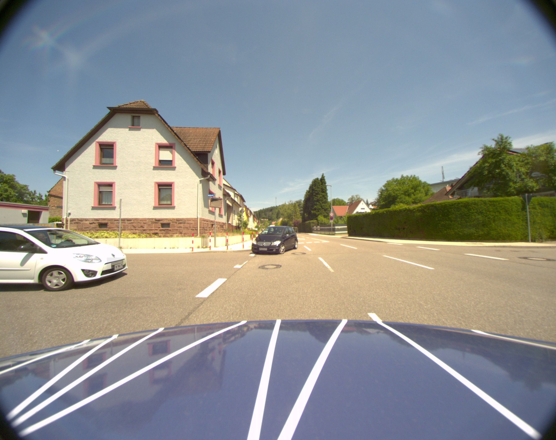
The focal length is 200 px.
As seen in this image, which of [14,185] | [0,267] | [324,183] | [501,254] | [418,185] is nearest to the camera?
[0,267]

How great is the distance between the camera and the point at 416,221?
15.3 metres

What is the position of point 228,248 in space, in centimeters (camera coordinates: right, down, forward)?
(-364, 185, 1401)

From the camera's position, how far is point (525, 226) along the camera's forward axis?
12740 millimetres

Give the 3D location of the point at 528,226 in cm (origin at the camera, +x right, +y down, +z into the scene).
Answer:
(1634, 26, 1277)

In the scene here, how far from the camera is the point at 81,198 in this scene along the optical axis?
1322 centimetres

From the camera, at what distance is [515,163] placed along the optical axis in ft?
48.6

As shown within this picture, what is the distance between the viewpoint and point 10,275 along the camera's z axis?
4223 mm

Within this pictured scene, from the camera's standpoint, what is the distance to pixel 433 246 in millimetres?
12327

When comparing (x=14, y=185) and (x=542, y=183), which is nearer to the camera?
(x=542, y=183)

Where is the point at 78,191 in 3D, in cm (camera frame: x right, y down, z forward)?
(-1357, -204, 1322)

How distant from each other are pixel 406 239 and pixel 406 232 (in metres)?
0.58

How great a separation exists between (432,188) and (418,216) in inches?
2065

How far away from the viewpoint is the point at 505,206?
12.8m

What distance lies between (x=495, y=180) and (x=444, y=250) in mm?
11746

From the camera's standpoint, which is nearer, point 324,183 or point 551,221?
point 551,221

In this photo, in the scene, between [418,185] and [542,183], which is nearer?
[542,183]

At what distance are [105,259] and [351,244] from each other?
1418 centimetres

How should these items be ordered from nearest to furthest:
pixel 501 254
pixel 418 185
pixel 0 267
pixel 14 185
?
1. pixel 0 267
2. pixel 501 254
3. pixel 14 185
4. pixel 418 185

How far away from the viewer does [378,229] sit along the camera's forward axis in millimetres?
19028

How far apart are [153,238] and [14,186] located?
36202 millimetres

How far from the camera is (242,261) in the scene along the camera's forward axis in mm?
9087

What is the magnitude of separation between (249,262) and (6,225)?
66.1 feet
